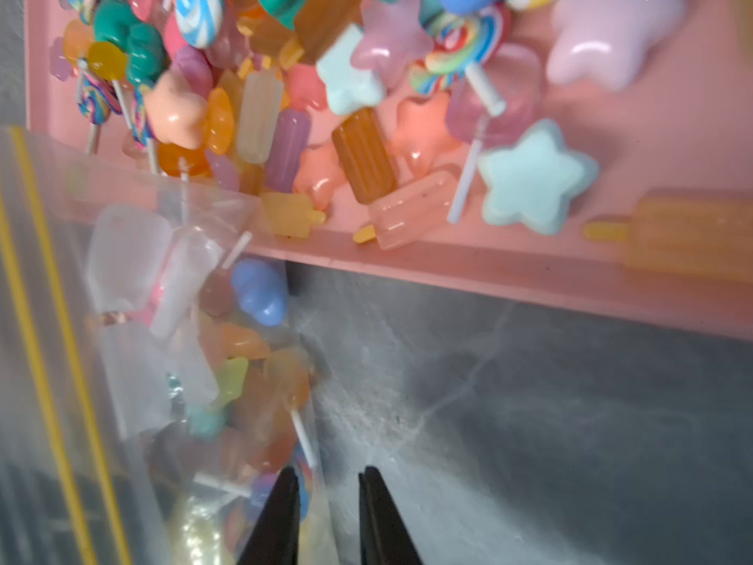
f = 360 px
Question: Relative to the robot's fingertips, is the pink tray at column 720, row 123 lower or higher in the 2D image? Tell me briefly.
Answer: The pink tray at column 720, row 123 is higher in the 2D image.

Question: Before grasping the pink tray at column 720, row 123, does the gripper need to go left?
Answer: No

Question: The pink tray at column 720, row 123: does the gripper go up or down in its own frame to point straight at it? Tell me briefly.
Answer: Move up.

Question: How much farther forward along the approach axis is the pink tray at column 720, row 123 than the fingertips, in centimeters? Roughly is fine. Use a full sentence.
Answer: The along-axis distance from the fingertips to the pink tray at column 720, row 123 works out to 2cm.

